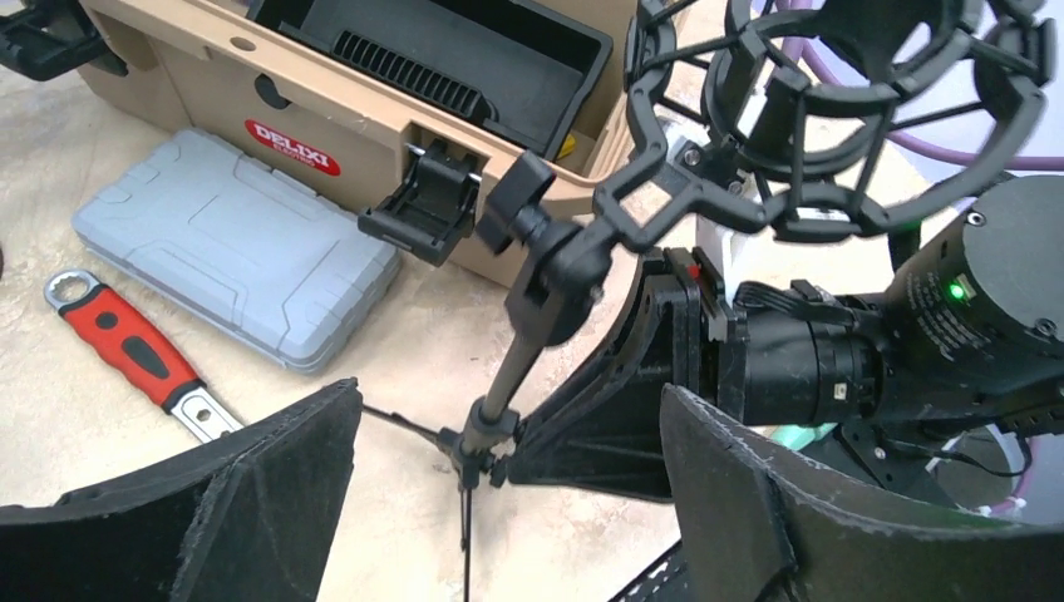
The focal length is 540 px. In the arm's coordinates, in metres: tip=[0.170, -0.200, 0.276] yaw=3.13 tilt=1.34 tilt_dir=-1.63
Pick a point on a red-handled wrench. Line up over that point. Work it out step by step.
Red-handled wrench: pixel (108, 322)
Spot straight below the gripper: (452, 515)
Offset right in the picture: about -0.246 m
Offset up in the picture: about 0.114 m
Picture right, in the arm's axes = (cos(yaw), sin(yaw)) = (cos(3.13), sin(3.13)) = (-1.000, 0.012)
Picture up, in the arm's axes = (-sin(yaw), cos(yaw)) = (-0.012, -1.000)
Move = offset right * picture right + offset up * picture up = -0.246 * (-1.000, 0.012) + 0.114 * (-0.012, -1.000) = (0.245, -0.117) m
New position = tip + move = (0.170, -0.200) + (0.245, -0.117) = (0.415, -0.317) m
Length of the move = sqrt(0.245^2 + (-0.117)^2) = 0.272 m
Lined up already (within 0.02 m)? 0.272 >= 0.02, so no
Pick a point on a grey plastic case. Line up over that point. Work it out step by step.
Grey plastic case: pixel (205, 225)
Spot straight below the gripper: (452, 515)
Offset right in the picture: about -0.192 m
Offset up in the picture: about 0.181 m
Picture right, in the arm's axes = (cos(yaw), sin(yaw)) = (cos(3.13), sin(3.13)) = (-1.000, 0.012)
Picture up, in the arm's axes = (-sin(yaw), cos(yaw)) = (-0.012, -1.000)
Move = offset right * picture right + offset up * picture up = -0.192 * (-1.000, 0.012) + 0.181 * (-0.012, -1.000) = (0.190, -0.183) m
New position = tip + move = (0.170, -0.200) + (0.190, -0.183) = (0.360, -0.383) m
Length of the move = sqrt(0.190^2 + (-0.183)^2) = 0.264 m
Lined up already (within 0.02 m)? 0.264 >= 0.02, so no
